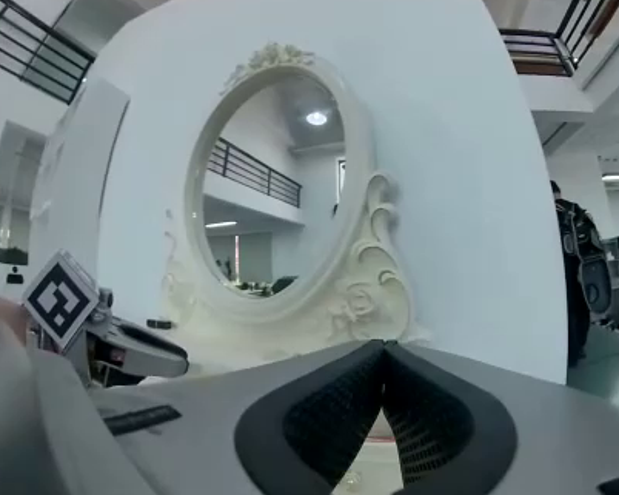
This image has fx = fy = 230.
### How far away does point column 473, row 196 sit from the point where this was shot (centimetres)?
about 36.2 cm

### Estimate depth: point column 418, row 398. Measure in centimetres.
about 7.4 cm

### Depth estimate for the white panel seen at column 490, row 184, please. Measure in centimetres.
about 34.8 cm

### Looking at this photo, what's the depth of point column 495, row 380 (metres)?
about 0.059 m

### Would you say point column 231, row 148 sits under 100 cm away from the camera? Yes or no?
yes

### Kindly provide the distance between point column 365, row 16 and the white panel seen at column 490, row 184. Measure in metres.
about 0.621 m

